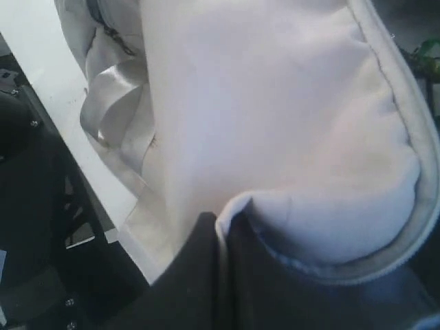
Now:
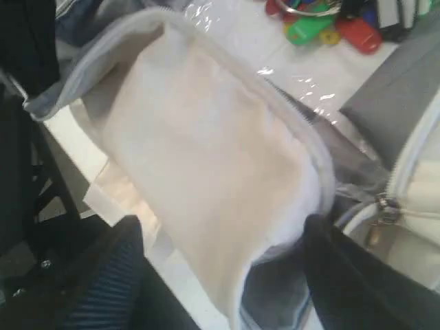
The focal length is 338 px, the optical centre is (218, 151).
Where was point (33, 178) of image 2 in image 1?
[66, 206]
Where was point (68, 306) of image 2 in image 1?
on the gripper
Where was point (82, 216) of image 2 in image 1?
[108, 241]
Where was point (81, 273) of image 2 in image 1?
on the gripper
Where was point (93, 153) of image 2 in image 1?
[120, 198]
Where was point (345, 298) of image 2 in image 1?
on the gripper
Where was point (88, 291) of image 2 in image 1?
on the gripper
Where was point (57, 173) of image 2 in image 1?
[88, 201]
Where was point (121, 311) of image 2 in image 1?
on the gripper
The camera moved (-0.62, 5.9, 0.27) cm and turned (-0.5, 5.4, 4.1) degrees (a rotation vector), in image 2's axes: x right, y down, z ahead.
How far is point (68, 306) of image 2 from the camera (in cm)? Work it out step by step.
Match in image 1: it moves with the camera, so can't triangulate
Depth by eye: about 6.7 cm
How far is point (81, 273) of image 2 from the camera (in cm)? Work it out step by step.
Match in image 1: it moves with the camera, so can't triangulate
Depth by eye: about 8.1 cm
